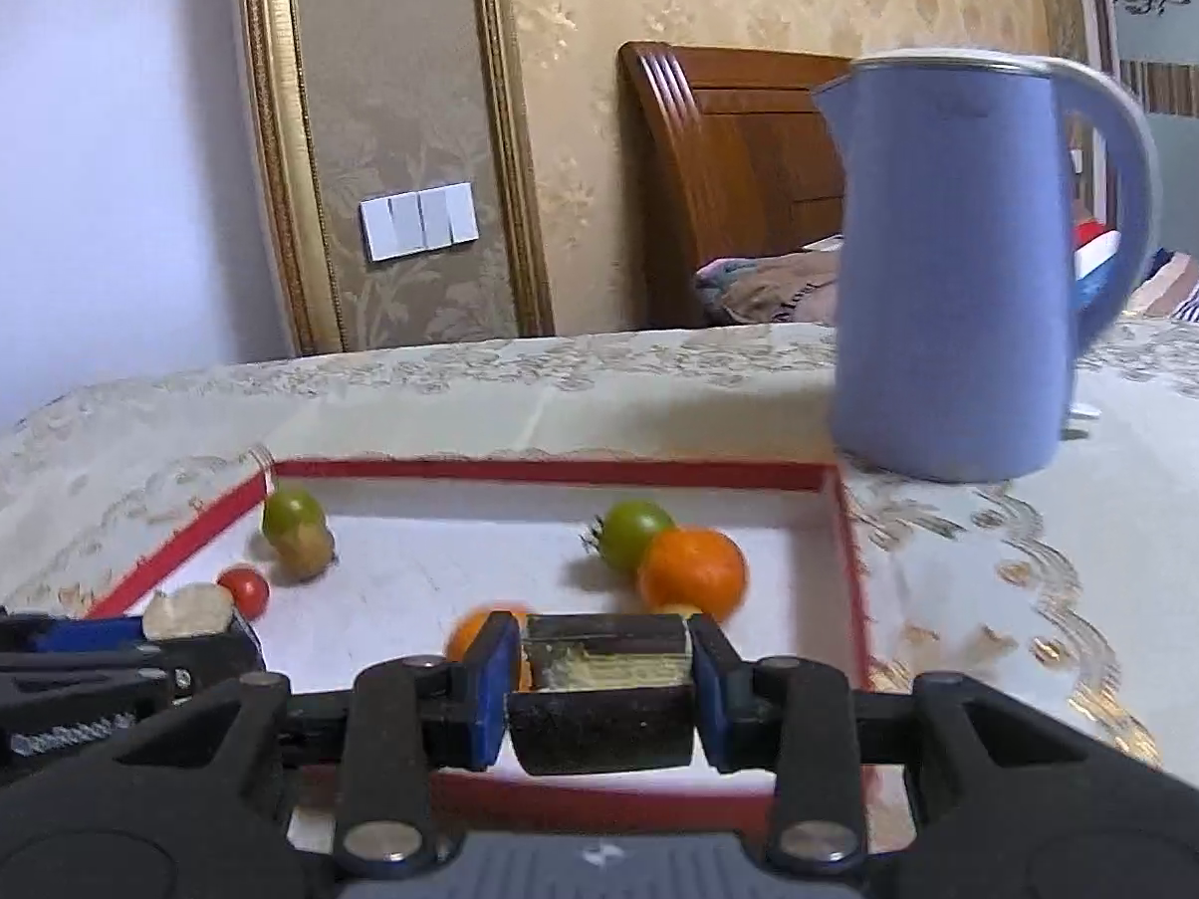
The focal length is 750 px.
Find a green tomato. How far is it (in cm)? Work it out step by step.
Pixel: (623, 533)
Endpoints: (603, 560), (653, 502)
Size in pixels = √((653 - 603)² + (560 - 502)²) = 77 px
Physical size ≈ 3.3 cm
Distance = focal length · physical size / size in pixels = 750 · 3.3 / 77 = 32.1 cm
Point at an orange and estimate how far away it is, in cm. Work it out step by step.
Pixel: (690, 564)
Endpoints: (642, 563), (747, 580)
Size in pixels = √((747 - 642)² + (580 - 563)²) = 106 px
Physical size ≈ 4.1 cm
Distance = focal length · physical size / size in pixels = 750 · 4.1 / 106 = 29.0 cm
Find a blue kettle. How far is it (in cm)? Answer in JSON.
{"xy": [961, 327], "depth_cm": 35.0}
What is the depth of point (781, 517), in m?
0.344
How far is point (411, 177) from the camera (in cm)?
100.4
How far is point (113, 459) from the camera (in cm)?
53.8
